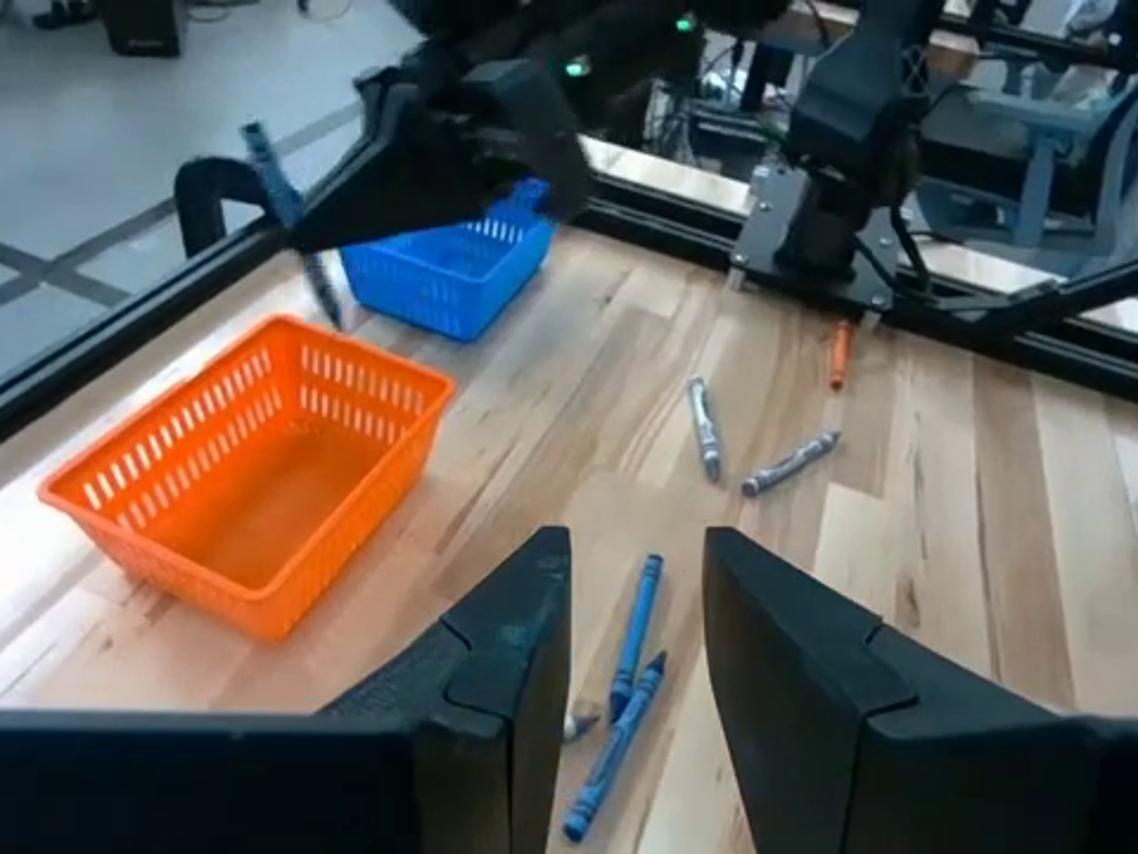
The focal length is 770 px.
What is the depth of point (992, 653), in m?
0.379
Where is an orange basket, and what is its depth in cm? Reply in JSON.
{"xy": [240, 487], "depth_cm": 39.0}
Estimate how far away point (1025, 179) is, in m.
1.712
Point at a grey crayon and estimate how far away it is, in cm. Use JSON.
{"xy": [762, 482], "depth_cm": 44.0}
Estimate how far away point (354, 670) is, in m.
0.328
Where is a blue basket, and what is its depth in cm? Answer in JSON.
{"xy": [439, 276], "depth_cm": 46.8}
